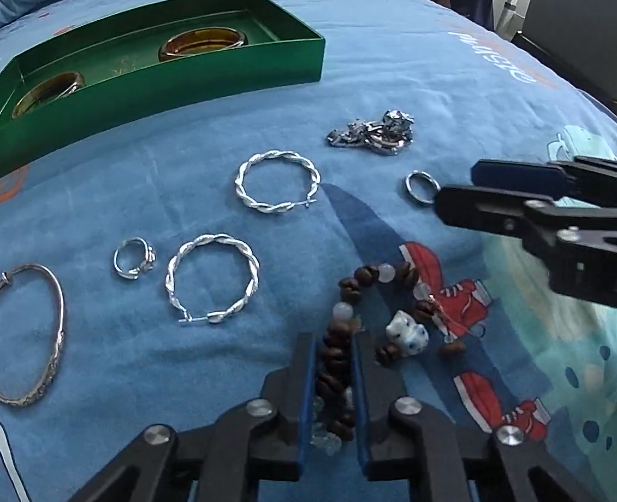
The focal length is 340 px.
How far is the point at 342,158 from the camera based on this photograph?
0.17 meters

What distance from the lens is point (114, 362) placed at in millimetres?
110

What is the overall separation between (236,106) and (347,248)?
0.12m

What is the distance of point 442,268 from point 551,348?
0.228 ft

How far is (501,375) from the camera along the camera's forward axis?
117 mm

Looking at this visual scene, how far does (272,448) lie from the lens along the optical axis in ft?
0.22

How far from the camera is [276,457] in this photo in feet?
0.21

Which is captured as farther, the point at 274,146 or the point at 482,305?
the point at 274,146

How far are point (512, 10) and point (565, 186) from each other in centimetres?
193.8

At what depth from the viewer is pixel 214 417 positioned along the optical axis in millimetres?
103

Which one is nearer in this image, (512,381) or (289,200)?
(512,381)

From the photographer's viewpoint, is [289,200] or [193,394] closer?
[193,394]

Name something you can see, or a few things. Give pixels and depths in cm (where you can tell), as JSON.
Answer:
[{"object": "small silver ring", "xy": [134, 258]}, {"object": "green tray", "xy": [131, 105], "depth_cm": 17.7}, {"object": "plain silver bangle", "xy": [22, 334]}, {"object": "brown beaded bracelet", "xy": [383, 302]}]

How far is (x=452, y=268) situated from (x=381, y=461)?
101 mm

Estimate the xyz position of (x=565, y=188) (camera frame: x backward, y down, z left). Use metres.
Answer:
(-0.127, -0.032, -0.126)

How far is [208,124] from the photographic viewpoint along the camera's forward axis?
7.20 inches

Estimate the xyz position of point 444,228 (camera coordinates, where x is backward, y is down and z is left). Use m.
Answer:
(-0.153, -0.011, -0.066)

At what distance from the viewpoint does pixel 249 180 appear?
0.522ft
